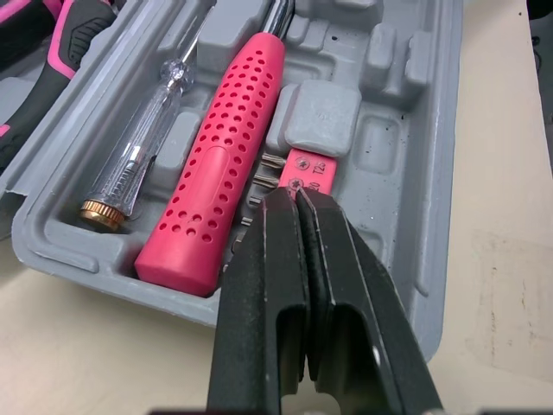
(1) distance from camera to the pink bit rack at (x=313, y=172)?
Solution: Close to 11 cm.
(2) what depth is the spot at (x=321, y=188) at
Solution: Roughly 11 cm.
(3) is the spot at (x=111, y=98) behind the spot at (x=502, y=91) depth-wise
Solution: No
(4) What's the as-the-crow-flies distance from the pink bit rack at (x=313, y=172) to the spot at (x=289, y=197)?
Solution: About 2 cm apart.
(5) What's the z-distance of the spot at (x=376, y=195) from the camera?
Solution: 12 cm.
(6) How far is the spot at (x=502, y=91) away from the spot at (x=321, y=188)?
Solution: approx 11 cm
